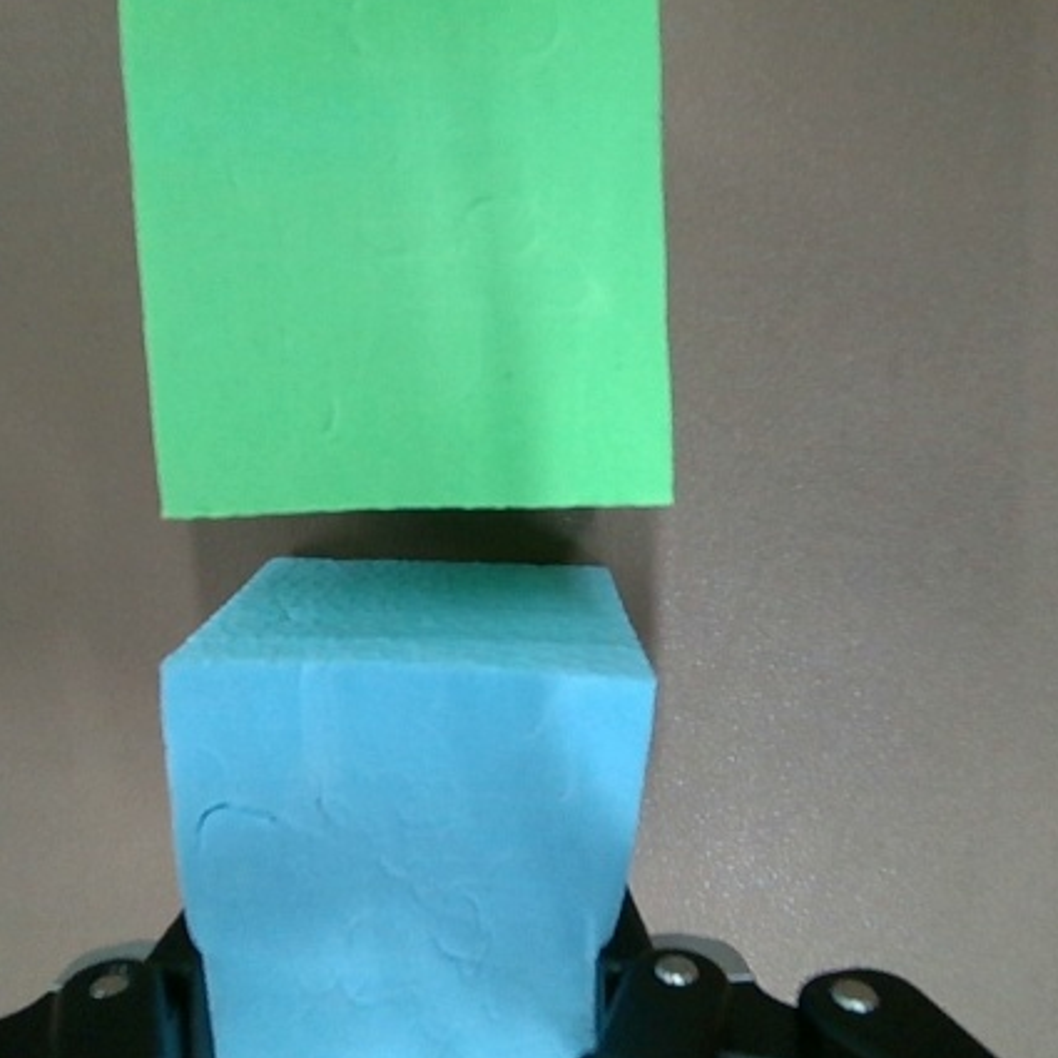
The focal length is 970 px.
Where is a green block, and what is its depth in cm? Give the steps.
Pixel: (402, 163)
Opposite edges: (137, 239), (662, 222)
Size in the image = √((662 - 137)² + (239 - 222)²) = 525 px
True size ≈ 5.7 cm
Depth = focal length · true size / size in the image = 970 · 5.7 / 525 = 10.5 cm
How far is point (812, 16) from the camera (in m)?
0.158
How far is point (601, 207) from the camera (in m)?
0.104
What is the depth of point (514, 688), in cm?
10.9
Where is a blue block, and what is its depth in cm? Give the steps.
Pixel: (407, 743)
Opposite edges: (174, 836), (629, 845)
Size in the image = √((629 - 174)² + (845 - 836)²) = 455 px
True size ≈ 5.4 cm
Depth = focal length · true size / size in the image = 970 · 5.4 / 455 = 11.5 cm
